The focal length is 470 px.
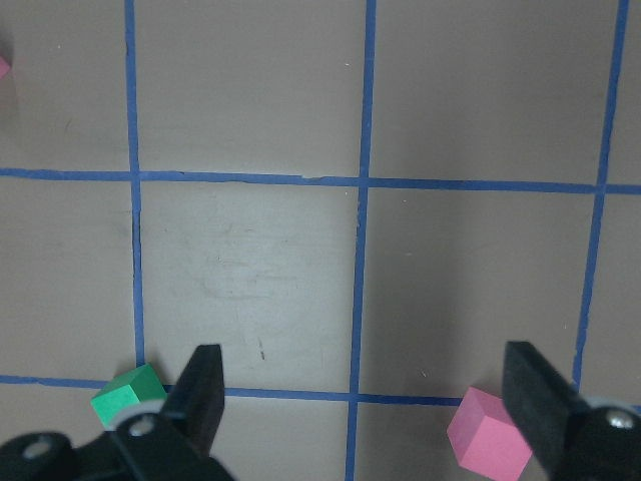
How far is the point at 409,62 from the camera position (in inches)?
18.10

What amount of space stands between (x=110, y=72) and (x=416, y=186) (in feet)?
1.082

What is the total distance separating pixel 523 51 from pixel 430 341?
30.8 cm

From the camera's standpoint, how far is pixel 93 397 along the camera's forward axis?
1.584ft

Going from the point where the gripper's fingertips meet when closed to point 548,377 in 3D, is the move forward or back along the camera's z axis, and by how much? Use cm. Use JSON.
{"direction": "back", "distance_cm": 4.0}

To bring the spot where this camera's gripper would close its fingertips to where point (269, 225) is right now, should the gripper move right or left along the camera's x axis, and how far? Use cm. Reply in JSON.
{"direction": "left", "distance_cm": 7.3}

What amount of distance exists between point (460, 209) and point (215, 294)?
0.897 feet

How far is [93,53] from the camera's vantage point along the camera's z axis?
46.9cm

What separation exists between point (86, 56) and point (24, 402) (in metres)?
0.392

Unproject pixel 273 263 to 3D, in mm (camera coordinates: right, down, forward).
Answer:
(-58, 26, 498)

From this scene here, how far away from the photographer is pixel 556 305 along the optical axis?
0.495 m

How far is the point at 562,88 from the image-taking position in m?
0.459

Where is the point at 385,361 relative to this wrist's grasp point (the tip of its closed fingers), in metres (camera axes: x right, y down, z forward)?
(0.050, 0.095, 0.353)

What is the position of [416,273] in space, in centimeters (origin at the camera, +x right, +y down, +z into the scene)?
(9.2, 3.6, 49.5)

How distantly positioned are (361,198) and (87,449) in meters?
0.402

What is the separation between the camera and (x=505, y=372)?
14.3 cm

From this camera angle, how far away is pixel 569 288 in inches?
19.37

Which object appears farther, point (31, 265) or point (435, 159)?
point (31, 265)

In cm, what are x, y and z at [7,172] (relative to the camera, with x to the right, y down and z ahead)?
(-33.9, -6.9, 49.2)

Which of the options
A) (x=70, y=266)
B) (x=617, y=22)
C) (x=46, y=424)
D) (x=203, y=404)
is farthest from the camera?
(x=46, y=424)

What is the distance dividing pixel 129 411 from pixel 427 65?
449 millimetres

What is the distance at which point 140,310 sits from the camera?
51.3cm

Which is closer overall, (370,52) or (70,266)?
(370,52)

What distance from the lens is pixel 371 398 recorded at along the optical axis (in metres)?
0.520

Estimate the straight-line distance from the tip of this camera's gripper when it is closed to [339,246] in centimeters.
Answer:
33.5

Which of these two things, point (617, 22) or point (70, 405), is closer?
point (617, 22)

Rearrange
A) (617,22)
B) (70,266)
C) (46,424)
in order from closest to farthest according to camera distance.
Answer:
(617,22) → (70,266) → (46,424)
